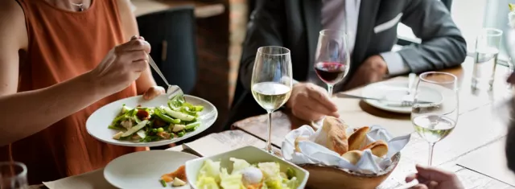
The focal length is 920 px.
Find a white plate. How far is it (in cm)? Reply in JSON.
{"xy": [115, 108], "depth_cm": 204.8}
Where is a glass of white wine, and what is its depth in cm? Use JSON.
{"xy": [271, 81], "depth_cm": 185.9}
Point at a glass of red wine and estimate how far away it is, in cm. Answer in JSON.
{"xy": [331, 57], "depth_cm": 211.6}
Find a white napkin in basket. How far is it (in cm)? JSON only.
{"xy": [333, 158], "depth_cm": 170.1}
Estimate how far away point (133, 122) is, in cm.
194.2
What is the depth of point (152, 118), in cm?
196.6
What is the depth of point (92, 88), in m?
1.939
